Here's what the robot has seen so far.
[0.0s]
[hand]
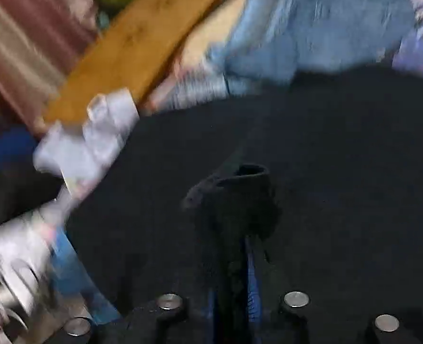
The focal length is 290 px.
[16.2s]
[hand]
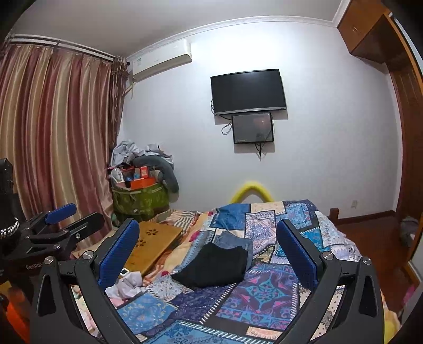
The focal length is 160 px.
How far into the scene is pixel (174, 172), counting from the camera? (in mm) It's 1906 mm away.
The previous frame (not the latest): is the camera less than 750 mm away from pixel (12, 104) No.
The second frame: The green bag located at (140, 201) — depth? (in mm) Somewhere near 1578 mm.
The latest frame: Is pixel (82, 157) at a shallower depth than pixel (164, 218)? No.
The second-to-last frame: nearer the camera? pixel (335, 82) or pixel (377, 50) Pixel (335, 82), I think.
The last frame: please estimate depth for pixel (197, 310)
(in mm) Estimated at 314 mm.
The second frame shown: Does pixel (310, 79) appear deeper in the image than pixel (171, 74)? No.
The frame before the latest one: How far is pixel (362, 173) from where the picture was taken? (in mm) Approximately 139 mm.
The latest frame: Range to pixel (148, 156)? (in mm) Depth: 1732 mm.
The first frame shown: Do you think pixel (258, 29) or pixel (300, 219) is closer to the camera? That would be pixel (300, 219).
